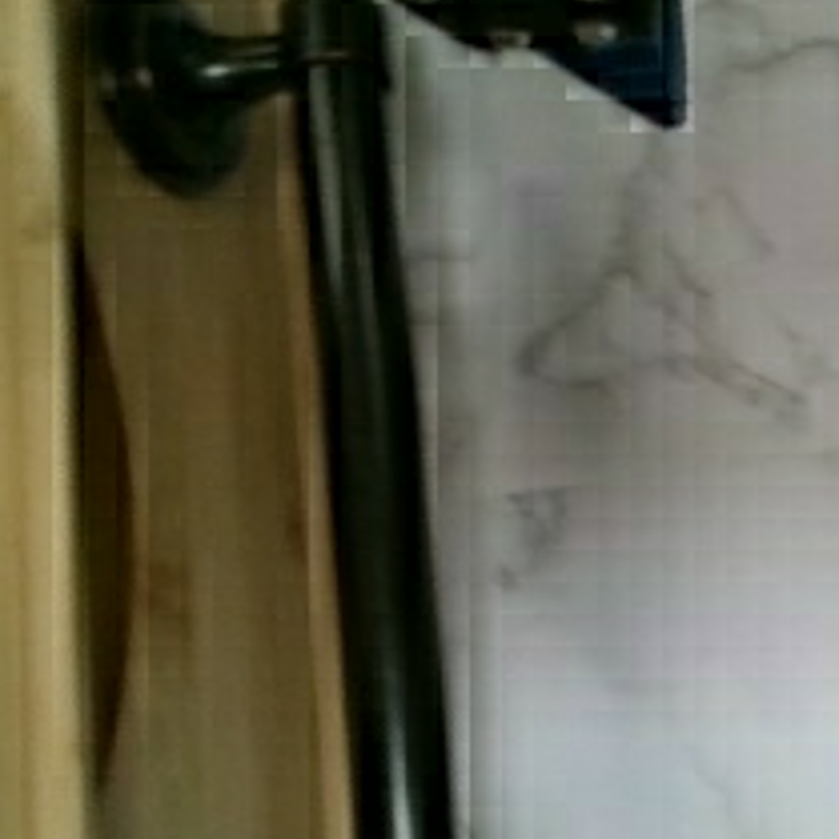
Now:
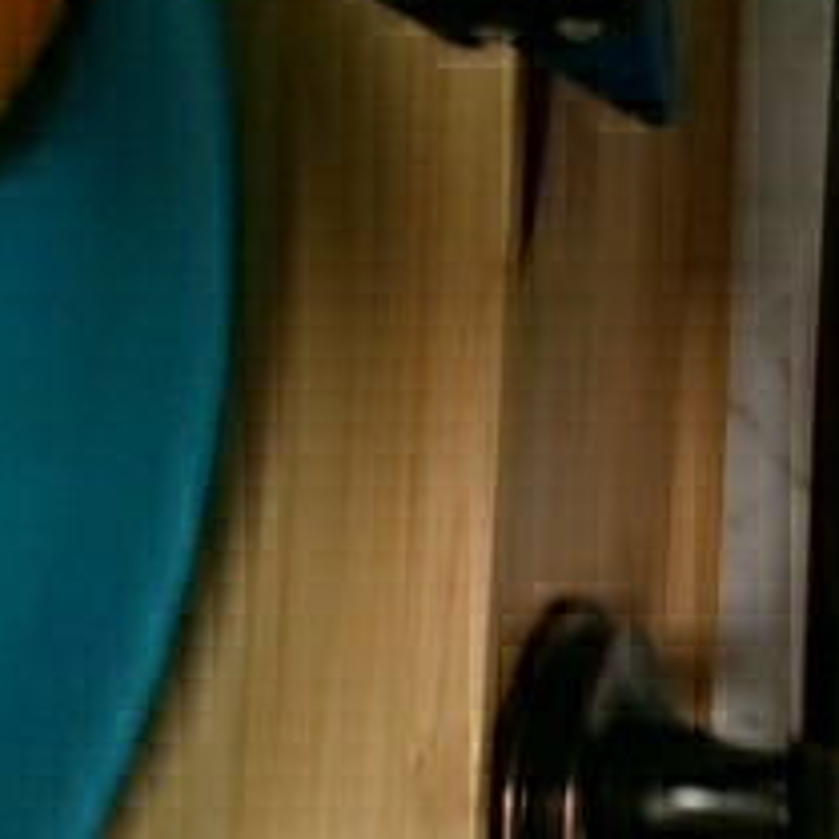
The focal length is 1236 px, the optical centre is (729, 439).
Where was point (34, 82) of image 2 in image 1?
out of view
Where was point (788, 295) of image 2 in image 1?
hidden
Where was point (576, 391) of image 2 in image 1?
[183, 787]
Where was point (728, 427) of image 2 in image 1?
hidden
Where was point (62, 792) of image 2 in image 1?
out of view
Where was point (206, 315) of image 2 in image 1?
out of view
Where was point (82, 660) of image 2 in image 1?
out of view
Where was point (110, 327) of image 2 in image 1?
out of view
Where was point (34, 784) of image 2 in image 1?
out of view
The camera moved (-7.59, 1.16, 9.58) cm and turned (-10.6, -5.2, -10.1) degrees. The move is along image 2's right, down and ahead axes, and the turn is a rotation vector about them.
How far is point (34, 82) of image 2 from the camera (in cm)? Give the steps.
Same point in image 1: out of view, so can't triangulate
Depth by eye ≈ 14.7 cm
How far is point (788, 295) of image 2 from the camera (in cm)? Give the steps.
Same point in image 1: hidden, so can't triangulate
Depth by eye ≈ 27.0 cm
